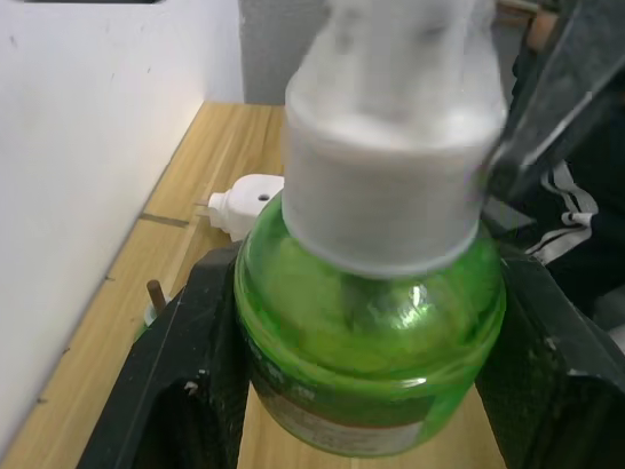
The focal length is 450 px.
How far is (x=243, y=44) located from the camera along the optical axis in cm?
76.2

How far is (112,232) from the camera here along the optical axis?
37.4cm

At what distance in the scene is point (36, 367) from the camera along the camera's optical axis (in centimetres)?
29.9

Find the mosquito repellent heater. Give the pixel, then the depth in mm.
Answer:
[251,200], 356 mm

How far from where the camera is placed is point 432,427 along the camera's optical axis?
7.0 cm

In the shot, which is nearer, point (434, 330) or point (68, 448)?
point (434, 330)

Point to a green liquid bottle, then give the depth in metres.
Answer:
(369, 335), 0.059 metres

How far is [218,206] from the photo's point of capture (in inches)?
14.97

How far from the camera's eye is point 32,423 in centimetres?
28.9

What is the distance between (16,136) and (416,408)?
0.266 metres

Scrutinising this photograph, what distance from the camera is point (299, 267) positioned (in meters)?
0.060

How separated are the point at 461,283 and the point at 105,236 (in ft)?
1.153

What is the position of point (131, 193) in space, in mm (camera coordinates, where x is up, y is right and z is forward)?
(36, -158, 397)

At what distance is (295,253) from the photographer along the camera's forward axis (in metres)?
0.061

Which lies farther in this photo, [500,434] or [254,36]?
[254,36]

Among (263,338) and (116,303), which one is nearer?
(263,338)

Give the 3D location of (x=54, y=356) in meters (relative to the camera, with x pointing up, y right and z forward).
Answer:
(-0.083, -0.176, 0.315)

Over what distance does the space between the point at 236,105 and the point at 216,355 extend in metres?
0.551
